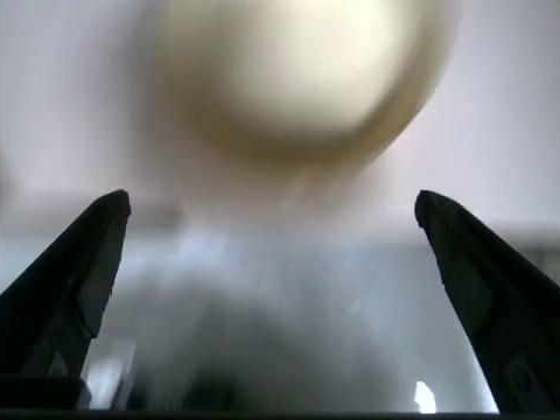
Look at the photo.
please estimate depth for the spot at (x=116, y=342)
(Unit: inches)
About 24.8 in.

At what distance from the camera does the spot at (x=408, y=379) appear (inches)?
About 22.6 in.

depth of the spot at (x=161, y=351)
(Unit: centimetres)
About 61.7 cm.

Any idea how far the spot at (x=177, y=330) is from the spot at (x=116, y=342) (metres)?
About 0.116 m.

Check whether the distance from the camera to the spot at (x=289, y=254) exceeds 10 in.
Yes.

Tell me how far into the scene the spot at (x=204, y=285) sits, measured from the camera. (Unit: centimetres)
About 61.0 cm.

